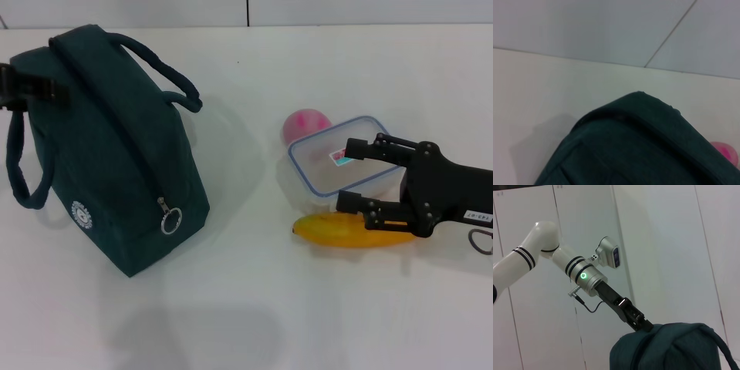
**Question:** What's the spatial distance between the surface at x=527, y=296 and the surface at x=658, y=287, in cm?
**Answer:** 83cm

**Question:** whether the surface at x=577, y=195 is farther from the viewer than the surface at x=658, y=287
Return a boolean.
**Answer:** True

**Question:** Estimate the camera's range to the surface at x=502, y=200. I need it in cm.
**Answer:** 144cm

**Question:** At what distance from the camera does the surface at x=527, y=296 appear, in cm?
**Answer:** 146cm

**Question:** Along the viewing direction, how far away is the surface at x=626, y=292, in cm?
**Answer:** 151cm

